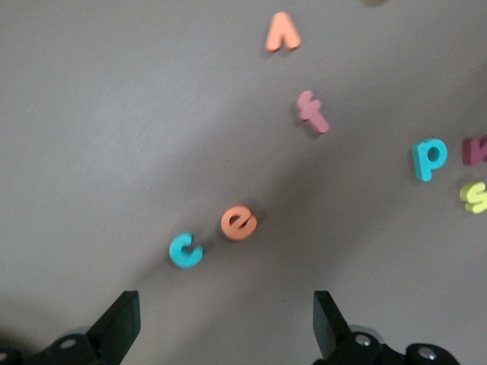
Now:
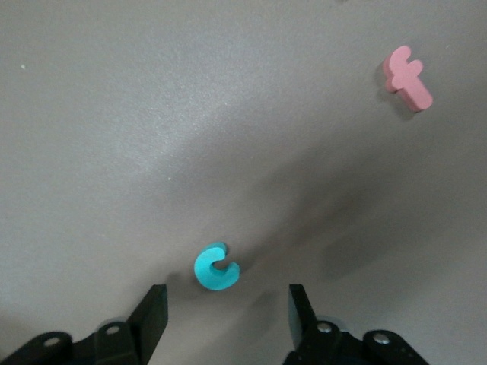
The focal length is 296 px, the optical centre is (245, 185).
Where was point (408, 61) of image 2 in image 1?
[311, 100]
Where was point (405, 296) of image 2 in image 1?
[321, 261]
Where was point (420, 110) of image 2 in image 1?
[321, 133]
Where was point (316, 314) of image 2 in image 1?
[260, 278]
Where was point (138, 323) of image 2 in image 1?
on the gripper
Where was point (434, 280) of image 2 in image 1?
[339, 248]
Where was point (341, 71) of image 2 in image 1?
[267, 106]
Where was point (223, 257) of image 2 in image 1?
[190, 242]
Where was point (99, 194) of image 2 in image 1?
[94, 200]
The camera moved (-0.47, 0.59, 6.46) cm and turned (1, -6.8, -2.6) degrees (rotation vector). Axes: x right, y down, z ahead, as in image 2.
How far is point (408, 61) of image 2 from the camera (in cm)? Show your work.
Same point in image 1: (311, 100)
Lens distortion: small
With the camera's turn undone = (311, 100) rotated by (-1, 6.8, 2.6) degrees = (352, 107)
Disparity in x = 352 - 408 = -56 px
Pixels from centre = 352 - 245 = 107 px
Depth = (focal length · move right - pixels from centre · move ahead) / disparity = (296 · (-0.47) - 107 · 6.46) / (-56) = (-139.12 - 691.22) / (-56) = -830.34 / (-56) = 14.8 cm
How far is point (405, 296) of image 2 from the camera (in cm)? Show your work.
Same point in image 1: (321, 261)
Lens distortion: small
With the camera's turn undone = (321, 261) rotated by (-1, 6.8, 2.6) degrees = (356, 274)
Disparity in x = 356 - 405 = -49 px
Pixels from centre = 356 - 245 = 111 px
Depth = (focal length · move right - pixels from centre · move ahead) / disparity = (296 · (-0.47) - 111 · 6.46) / (-49) = (-139.12 - 717.06) / (-49) = -856.18 / (-49) = 17.5 cm
